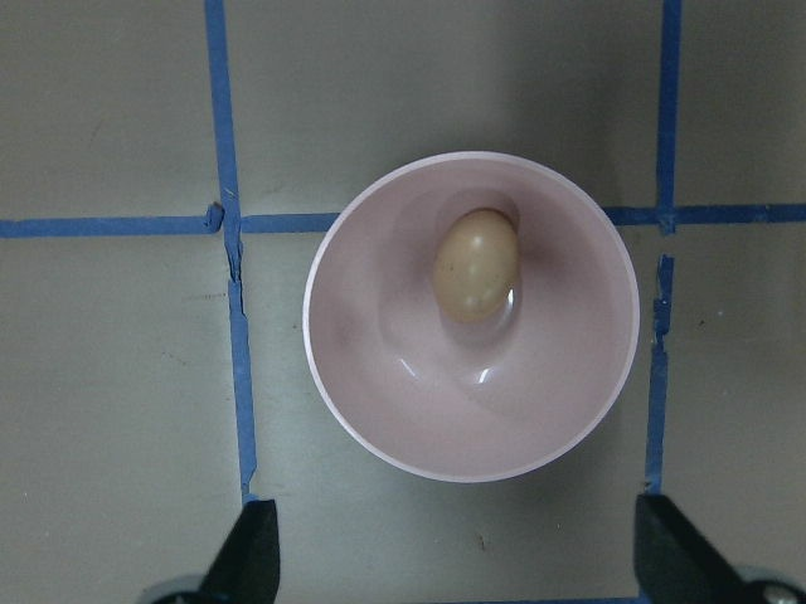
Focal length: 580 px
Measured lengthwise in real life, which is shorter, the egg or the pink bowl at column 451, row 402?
The egg.

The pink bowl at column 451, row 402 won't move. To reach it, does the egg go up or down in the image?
Down.

